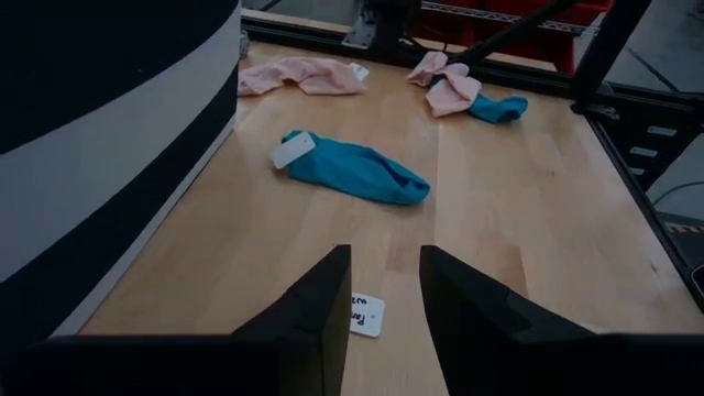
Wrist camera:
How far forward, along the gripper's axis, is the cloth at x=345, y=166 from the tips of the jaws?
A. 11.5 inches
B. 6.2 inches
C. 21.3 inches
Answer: A
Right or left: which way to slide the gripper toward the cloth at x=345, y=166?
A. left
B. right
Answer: A
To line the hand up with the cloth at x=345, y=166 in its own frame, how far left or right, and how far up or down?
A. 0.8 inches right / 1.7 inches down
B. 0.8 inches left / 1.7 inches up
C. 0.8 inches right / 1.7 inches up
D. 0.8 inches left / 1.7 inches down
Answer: D
